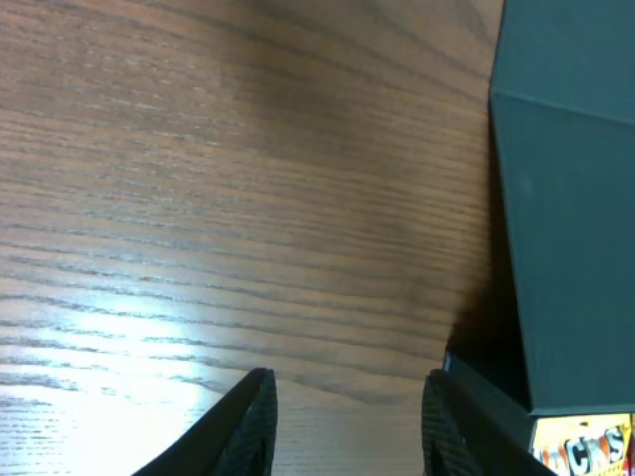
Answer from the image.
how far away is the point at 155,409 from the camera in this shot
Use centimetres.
Approximately 23.9 centimetres.
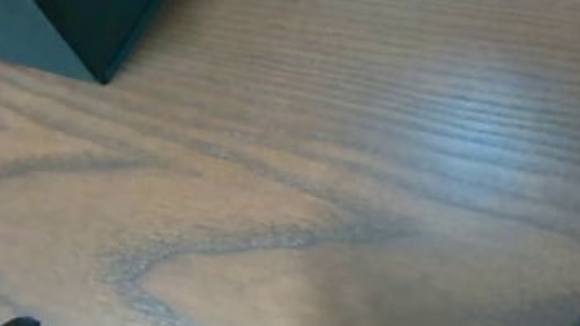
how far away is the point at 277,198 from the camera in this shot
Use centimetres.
Approximately 20.5 centimetres.
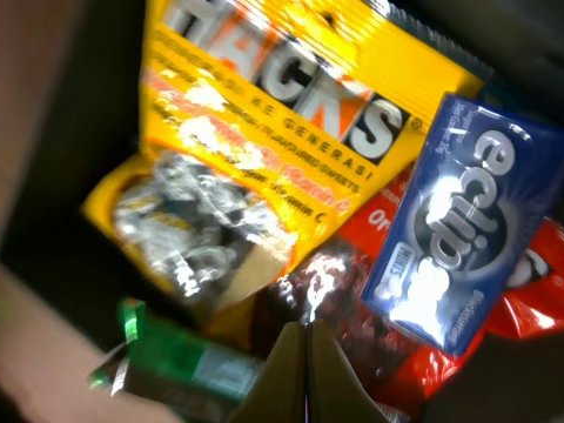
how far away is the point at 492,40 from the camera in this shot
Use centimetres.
Approximately 9.6 centimetres.
